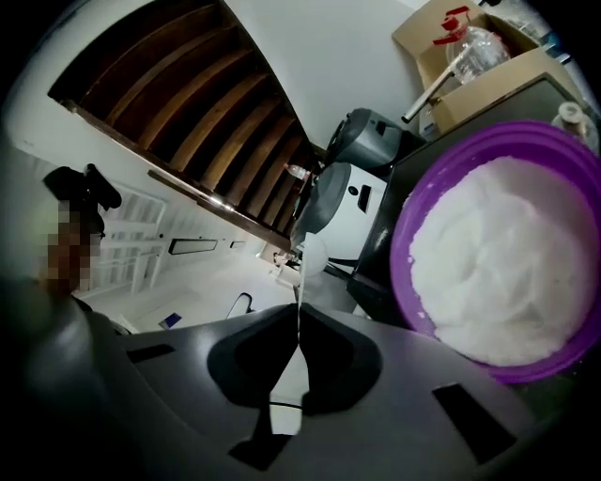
is the spot at pixel (191, 282) closer than 800 millimetres to the camera
(Y/N)
=> N
Give the pixel coordinates of a bowl. If something is missing from the image, reply "n/a".
=> (422, 234)
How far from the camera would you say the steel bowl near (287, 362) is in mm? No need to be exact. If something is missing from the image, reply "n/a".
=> n/a
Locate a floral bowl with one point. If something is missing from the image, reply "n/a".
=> n/a
distance the spot at pixel (400, 163) and the spot at pixel (213, 241)
(Unit: mm) No need to be exact.
=> 2806
